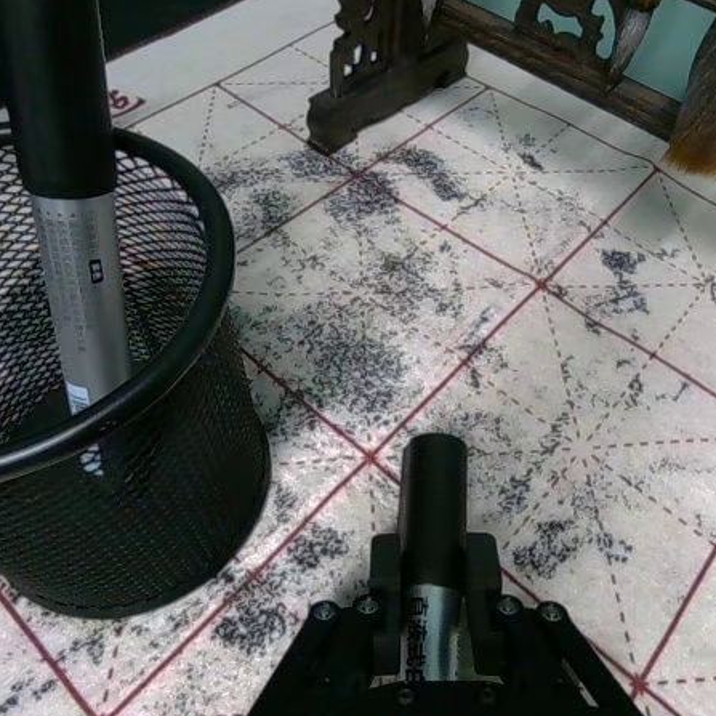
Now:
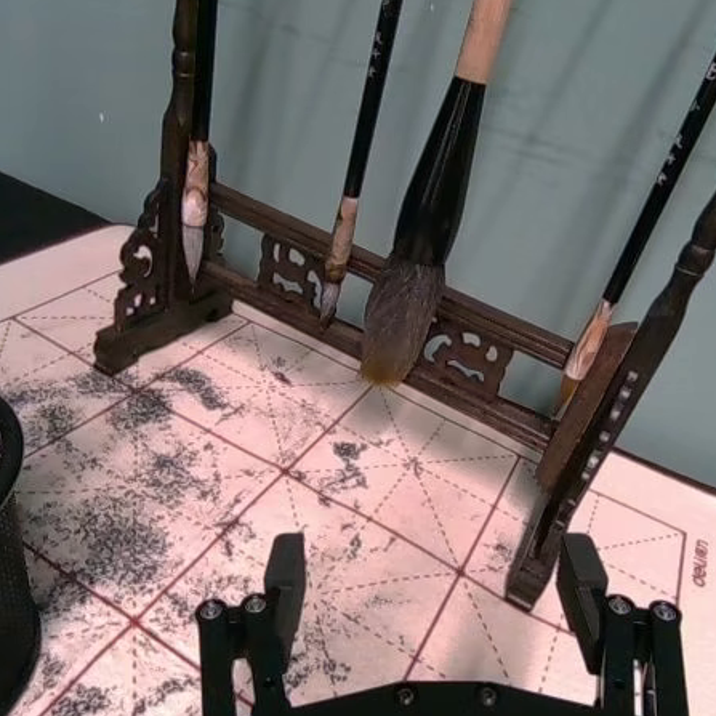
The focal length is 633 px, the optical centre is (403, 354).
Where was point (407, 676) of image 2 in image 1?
[707, 569]
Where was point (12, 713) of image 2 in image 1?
[247, 544]
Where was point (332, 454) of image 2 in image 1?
[600, 265]
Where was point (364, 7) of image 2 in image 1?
out of view
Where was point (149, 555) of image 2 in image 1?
[383, 378]
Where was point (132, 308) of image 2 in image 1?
[350, 65]
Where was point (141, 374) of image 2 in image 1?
[362, 153]
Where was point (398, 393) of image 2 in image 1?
[685, 186]
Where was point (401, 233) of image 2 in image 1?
out of view
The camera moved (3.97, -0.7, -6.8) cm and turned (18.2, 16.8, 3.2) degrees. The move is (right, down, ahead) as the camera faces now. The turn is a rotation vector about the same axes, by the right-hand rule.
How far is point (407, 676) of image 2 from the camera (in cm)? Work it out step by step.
Match in image 1: (707, 569)
Lens distortion: small
Corrected for the turn = (707, 569) rotated by (-18.2, -16.8, -3.2) degrees = (549, 778)
Shift in x = 549 - 407 = 142 px
Pixels from centre = 549 - 403 = 146 px
Depth = (focal length · move right - pixels from centre · move ahead) / shift = (633 · 3.97 - 146 · (-6.8)) / 142 = (2513.01 - (-992.8)) / 142 = 3505.81 / 142 = 24.7 cm
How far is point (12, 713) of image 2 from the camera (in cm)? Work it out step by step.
Match in image 1: (247, 544)
Lens distortion: small
Corrected for the turn = (247, 544) rotated by (-18.2, -16.8, -3.2) degrees = (-5, 865)
Shift in y = 865 - 713 = 152 px
Pixels from centre = 865 - 354 = 511 px
Depth = (focal length · move down - pixels from centre · move ahead) / shift = (633 · (-0.7) - 511 · (-6.8)) / 152 = (-443.1 - (-3474.8)) / 152 = 3031.7 / 152 = 19.9 cm
